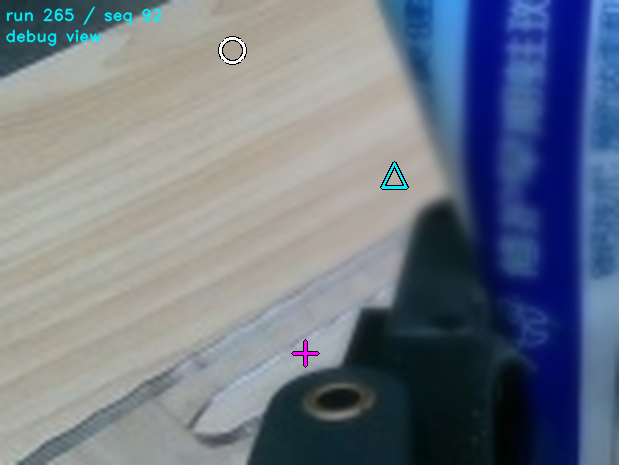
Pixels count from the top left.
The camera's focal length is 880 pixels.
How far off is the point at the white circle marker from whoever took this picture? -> It's roughly 300 mm from the lens.
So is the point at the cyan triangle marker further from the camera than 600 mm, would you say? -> nope
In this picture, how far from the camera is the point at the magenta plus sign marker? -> Its depth is about 239 mm.
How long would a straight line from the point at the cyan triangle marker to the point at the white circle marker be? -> The distance is about 76 mm.
